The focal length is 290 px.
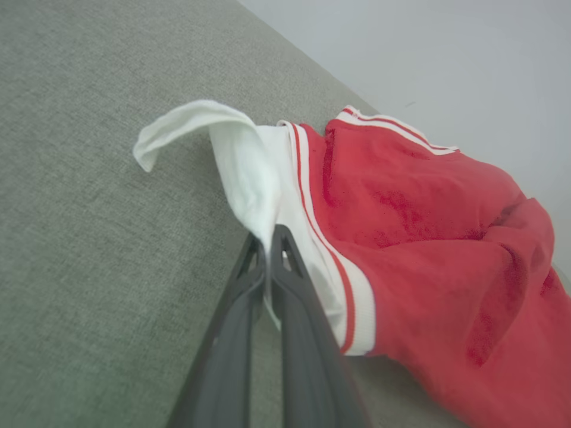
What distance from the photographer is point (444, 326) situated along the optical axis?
141 mm

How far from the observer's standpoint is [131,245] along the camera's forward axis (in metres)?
0.121

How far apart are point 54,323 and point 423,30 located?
0.614 meters

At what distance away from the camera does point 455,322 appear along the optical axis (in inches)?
5.68

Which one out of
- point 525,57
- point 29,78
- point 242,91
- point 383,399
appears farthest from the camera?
point 525,57

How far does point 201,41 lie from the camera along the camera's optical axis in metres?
0.224

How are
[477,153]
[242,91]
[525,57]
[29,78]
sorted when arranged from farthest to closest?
[477,153], [525,57], [242,91], [29,78]

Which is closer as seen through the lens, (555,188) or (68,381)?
(68,381)

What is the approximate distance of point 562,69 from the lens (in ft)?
1.606

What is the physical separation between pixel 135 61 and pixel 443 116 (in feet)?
1.884

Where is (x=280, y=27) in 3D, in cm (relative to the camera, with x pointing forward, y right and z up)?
(52.1, -0.9, 33.5)

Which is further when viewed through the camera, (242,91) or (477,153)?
(477,153)

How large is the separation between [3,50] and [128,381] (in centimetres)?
16.9

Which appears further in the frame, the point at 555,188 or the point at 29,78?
the point at 555,188

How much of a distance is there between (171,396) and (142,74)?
17.6cm

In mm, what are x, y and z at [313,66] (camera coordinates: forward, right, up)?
(333, 31, 168)

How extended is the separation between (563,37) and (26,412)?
737 mm

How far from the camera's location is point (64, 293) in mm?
100

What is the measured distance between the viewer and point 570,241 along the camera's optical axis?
695mm

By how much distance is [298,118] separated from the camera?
241 mm

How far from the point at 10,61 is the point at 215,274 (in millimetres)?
146

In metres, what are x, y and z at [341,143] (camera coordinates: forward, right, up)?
(0.215, 0.041, 0.051)

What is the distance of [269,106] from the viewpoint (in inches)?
8.96
